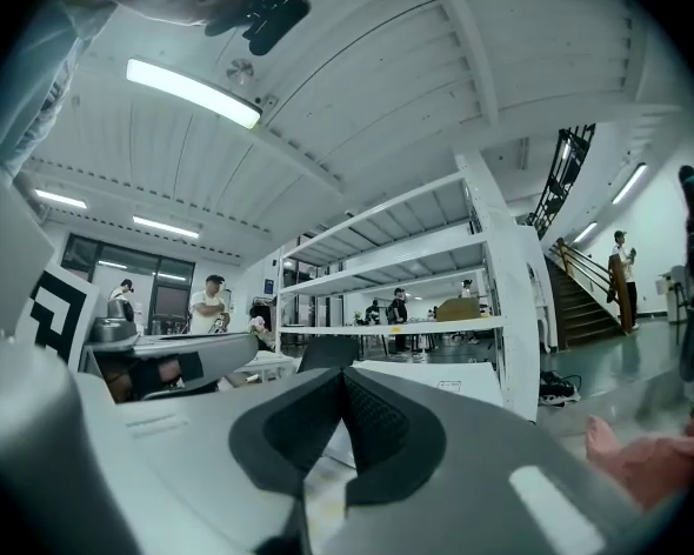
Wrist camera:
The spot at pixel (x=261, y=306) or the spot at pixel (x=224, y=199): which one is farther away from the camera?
spot at pixel (x=261, y=306)
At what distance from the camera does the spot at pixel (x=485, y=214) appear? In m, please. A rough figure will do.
0.7
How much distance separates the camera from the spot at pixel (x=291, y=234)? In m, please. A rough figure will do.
3.2
